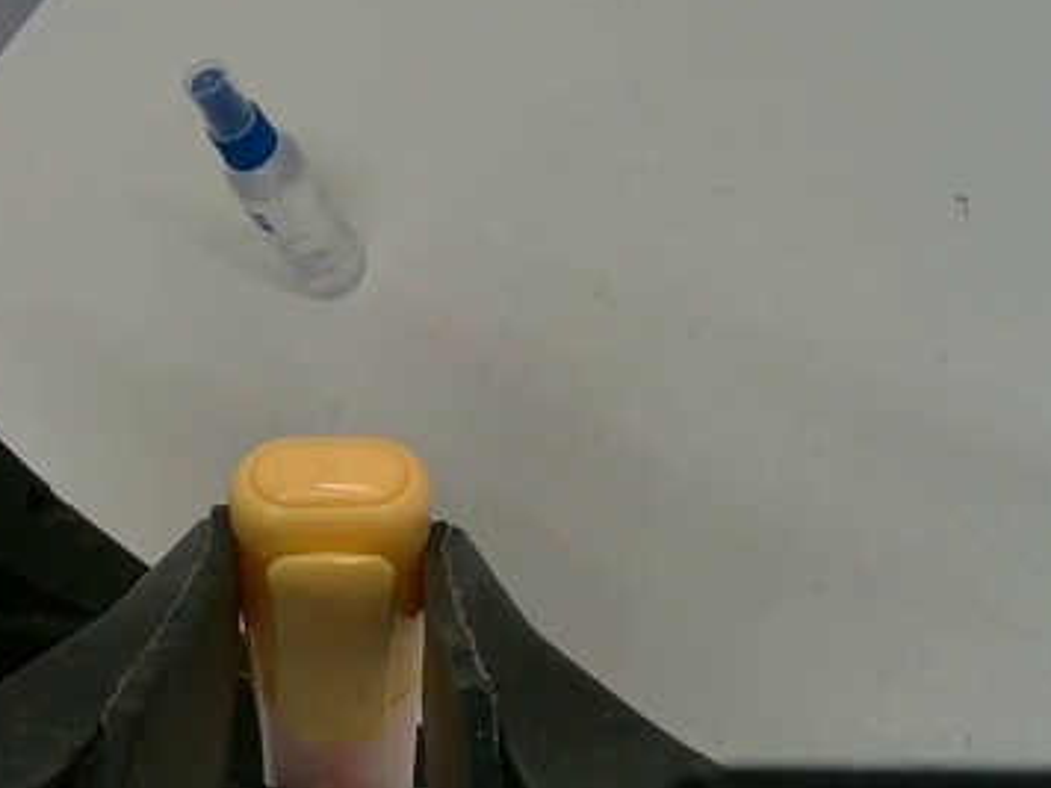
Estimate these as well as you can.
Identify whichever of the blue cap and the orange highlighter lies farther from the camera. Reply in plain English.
I'd go with the blue cap.
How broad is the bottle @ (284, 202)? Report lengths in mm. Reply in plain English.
I'd put it at 30 millimetres.
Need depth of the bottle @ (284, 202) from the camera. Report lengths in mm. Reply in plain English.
The camera is 465 millimetres from the bottle @ (284, 202).
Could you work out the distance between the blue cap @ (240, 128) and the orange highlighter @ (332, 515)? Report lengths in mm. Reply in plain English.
Roughly 327 millimetres in a straight line.
